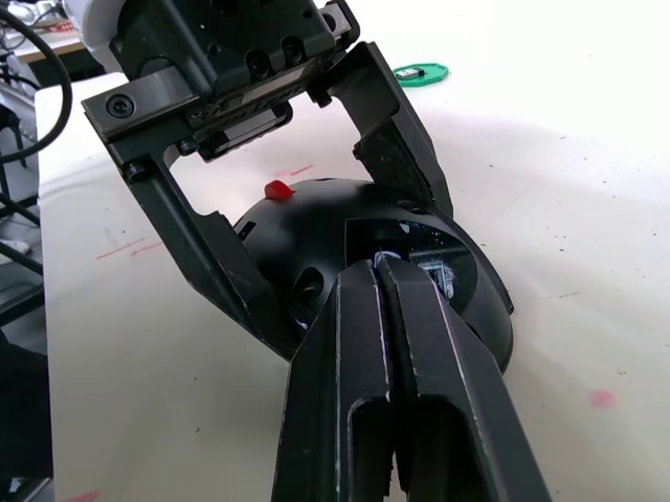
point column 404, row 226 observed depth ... 11.1 centimeters.
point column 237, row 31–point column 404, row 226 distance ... 6.5 centimeters.
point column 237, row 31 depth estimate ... 10.0 centimeters.
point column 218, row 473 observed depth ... 10.0 centimeters.
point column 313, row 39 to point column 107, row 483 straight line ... 12.8 centimeters.
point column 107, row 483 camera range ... 10.4 centimeters.
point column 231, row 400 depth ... 11.7 centimeters.
